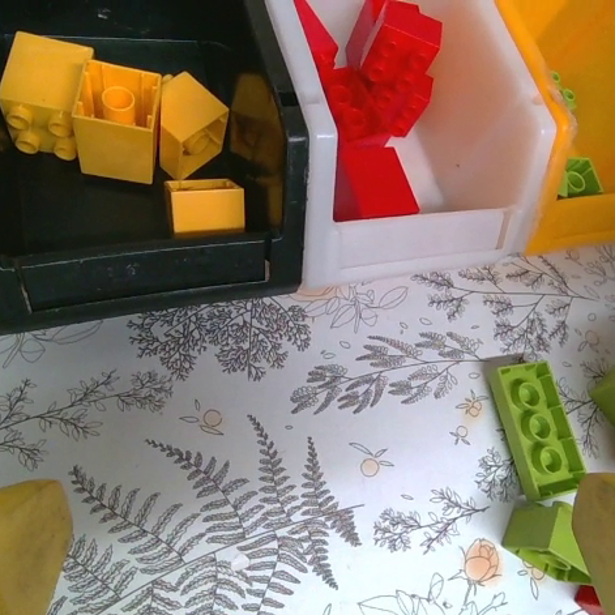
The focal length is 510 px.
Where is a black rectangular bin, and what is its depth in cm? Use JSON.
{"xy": [69, 235], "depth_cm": 22.5}
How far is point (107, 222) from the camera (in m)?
0.233
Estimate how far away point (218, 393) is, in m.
0.222
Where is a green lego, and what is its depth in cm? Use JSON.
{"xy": [537, 430], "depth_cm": 25.1}
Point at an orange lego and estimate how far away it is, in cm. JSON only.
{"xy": [38, 88], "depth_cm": 21.2}
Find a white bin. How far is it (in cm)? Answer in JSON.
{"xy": [477, 156], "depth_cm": 26.5}
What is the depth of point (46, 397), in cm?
20.2
